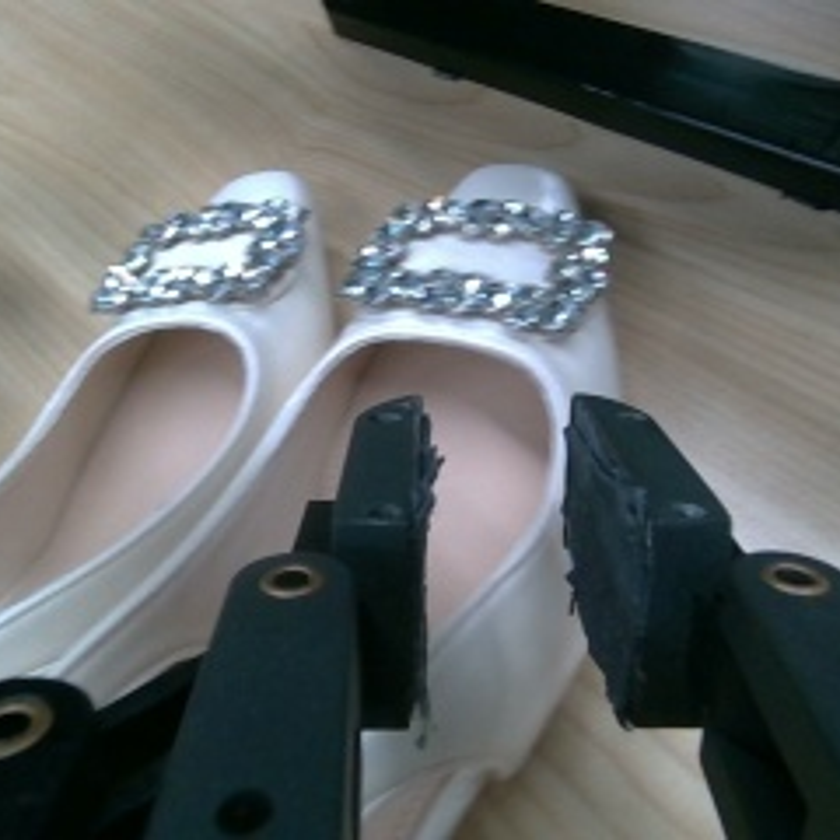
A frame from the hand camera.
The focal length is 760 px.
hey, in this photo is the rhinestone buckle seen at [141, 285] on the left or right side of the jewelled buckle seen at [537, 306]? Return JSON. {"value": "left"}
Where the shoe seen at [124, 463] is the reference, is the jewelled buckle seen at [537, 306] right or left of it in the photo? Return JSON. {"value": "right"}
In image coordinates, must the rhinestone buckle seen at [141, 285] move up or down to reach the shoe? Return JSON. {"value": "down"}
